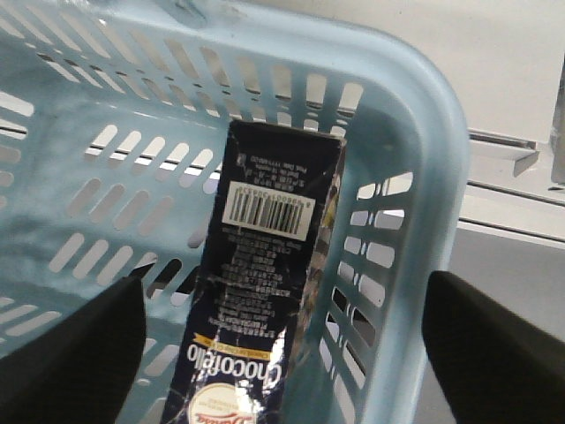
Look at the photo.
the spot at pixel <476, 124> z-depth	34.2 cm
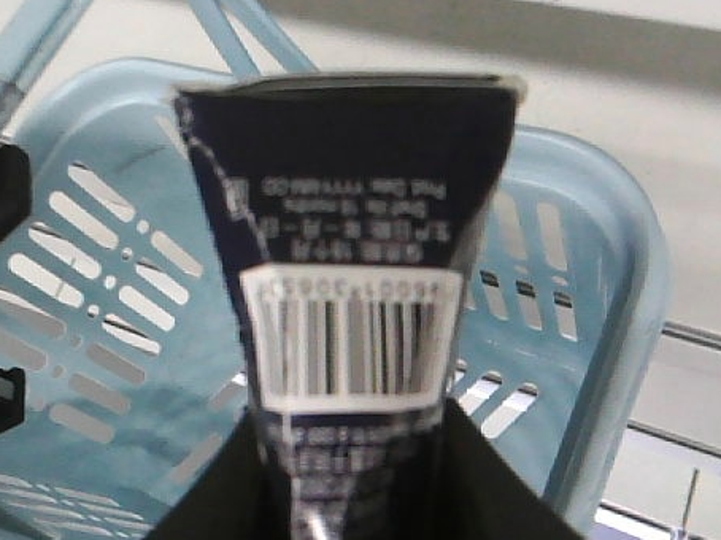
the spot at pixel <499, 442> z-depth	39.2 cm
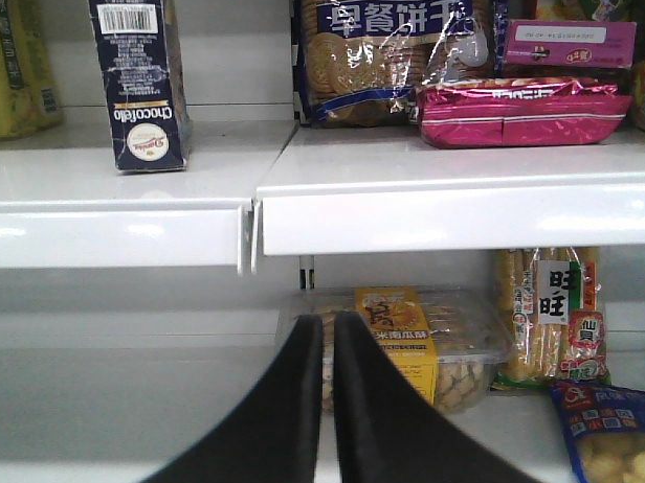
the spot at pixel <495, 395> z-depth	57.0 cm
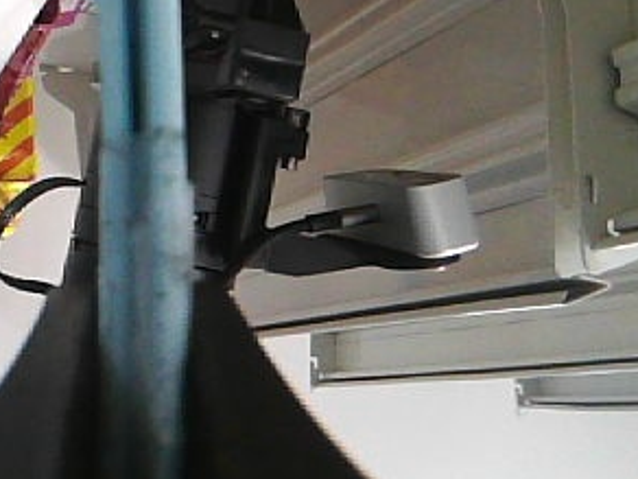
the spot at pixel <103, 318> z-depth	10.0 cm
